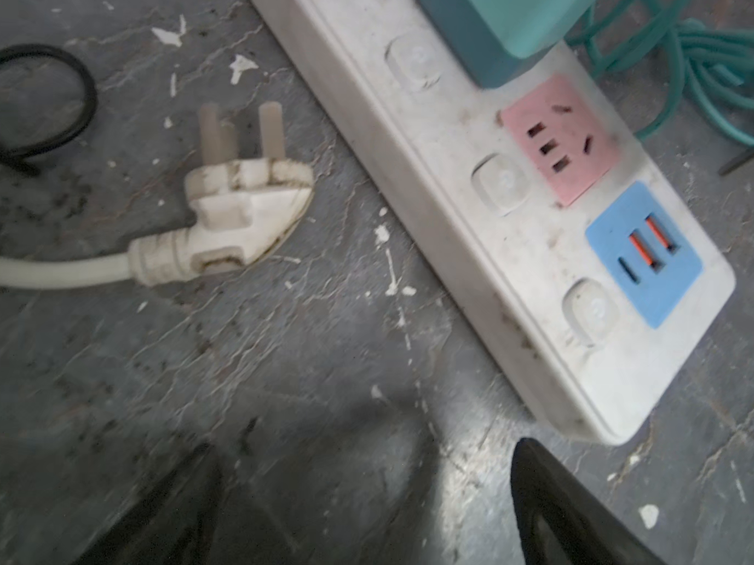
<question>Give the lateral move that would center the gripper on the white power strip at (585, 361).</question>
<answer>2.3 inches right.</answer>
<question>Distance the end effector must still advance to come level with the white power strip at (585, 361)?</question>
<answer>Roughly 0.6 inches.</answer>
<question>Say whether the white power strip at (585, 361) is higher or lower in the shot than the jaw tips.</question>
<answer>Higher.</answer>
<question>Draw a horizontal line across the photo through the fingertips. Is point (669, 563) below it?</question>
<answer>Yes.</answer>
